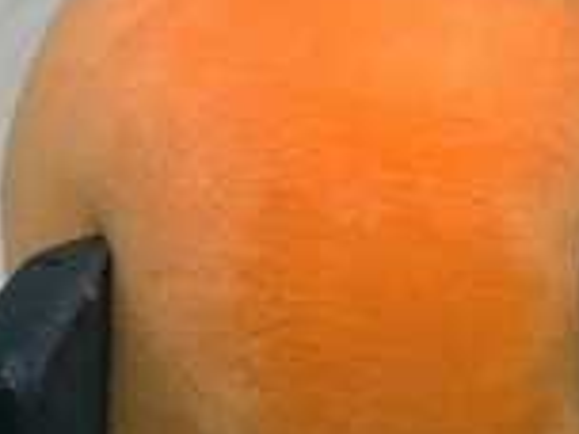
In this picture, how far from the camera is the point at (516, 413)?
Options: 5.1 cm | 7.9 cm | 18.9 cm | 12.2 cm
7.9 cm
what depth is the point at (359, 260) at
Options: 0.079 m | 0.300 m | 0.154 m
0.079 m
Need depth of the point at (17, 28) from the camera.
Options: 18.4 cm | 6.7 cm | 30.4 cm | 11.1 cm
30.4 cm
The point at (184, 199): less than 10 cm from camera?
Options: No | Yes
Yes
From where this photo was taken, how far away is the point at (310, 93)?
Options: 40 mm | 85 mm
85 mm
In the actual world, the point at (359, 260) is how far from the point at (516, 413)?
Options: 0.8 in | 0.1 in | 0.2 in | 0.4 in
0.8 in
